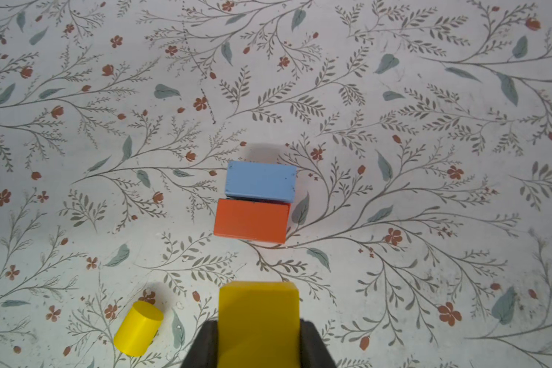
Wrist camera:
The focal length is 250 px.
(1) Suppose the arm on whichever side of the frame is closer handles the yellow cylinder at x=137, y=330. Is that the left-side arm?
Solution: yes
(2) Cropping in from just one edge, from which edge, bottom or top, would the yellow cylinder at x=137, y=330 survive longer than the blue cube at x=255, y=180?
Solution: top
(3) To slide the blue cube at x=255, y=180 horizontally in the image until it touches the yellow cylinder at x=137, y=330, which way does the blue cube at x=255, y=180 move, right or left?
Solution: left
